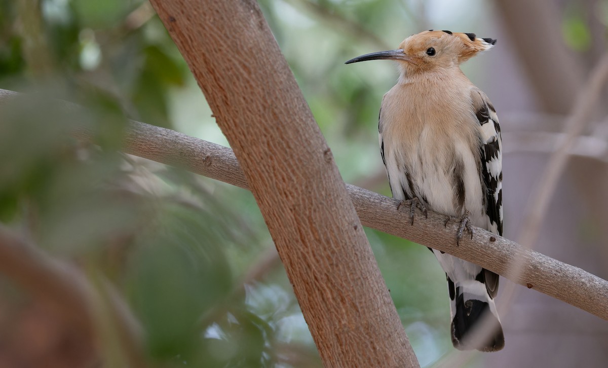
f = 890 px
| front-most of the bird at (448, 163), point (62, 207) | point (62, 207) |
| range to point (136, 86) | 64.9 cm |
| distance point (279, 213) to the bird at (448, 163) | 20.8 cm |
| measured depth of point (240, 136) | 49.3 cm |
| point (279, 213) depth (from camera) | 50.0 cm |
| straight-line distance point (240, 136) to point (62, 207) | 11.2 cm |
